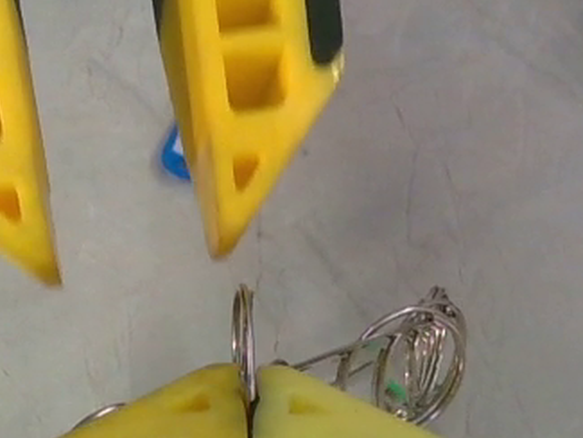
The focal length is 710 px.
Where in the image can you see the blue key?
(176, 155)

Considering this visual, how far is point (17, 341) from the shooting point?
0.249m

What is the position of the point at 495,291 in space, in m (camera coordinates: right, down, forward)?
(0.087, 0.030, 0.313)

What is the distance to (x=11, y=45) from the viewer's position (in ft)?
0.339

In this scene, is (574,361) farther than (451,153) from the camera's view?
No

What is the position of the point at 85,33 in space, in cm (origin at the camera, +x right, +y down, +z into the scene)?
(-10.6, -9.5, 34.8)

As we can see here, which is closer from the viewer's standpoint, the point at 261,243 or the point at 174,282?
the point at 174,282

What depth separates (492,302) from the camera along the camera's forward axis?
31.0cm

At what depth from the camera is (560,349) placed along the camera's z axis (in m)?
0.304

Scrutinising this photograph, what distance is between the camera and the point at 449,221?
33.1 cm

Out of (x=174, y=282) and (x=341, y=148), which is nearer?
(x=174, y=282)

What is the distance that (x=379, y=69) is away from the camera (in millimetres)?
383

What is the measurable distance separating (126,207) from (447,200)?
0.489ft

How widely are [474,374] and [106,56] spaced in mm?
222

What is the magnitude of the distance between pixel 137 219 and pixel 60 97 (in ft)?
0.252

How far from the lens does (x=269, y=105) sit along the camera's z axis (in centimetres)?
12.1

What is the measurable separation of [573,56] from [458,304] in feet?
0.693

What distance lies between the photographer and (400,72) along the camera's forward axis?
1.267 ft
